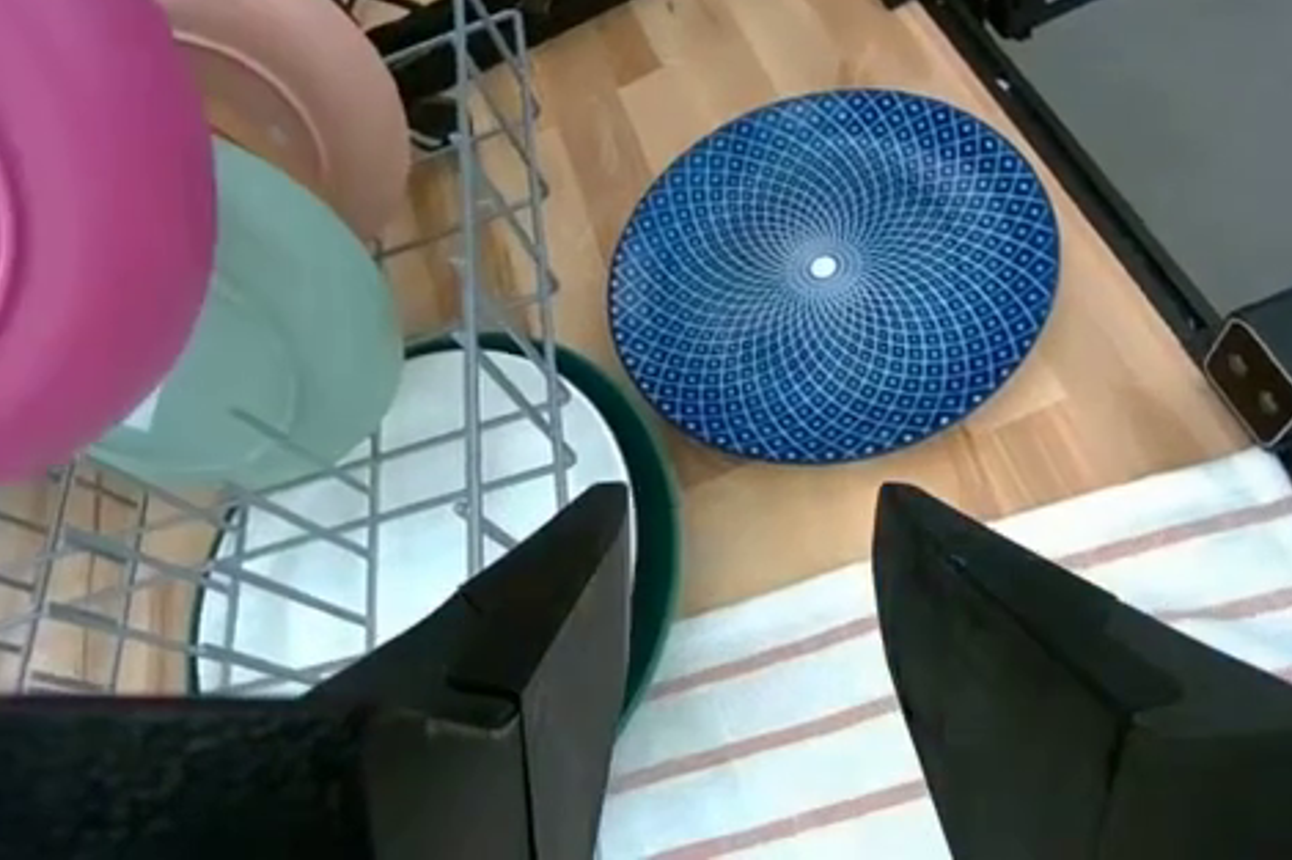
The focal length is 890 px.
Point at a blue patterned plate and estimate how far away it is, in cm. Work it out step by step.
Pixel: (834, 273)
Opposite edges: (611, 277), (1056, 277)
Size in pixels = 1056 - 611 = 445 px
Real size ~ 21.2 cm
Depth = focal length * real size / size in pixels = 890 * 21.2 / 445 = 42.4 cm
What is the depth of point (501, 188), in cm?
56.3
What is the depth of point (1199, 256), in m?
1.123
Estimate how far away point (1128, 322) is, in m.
0.394
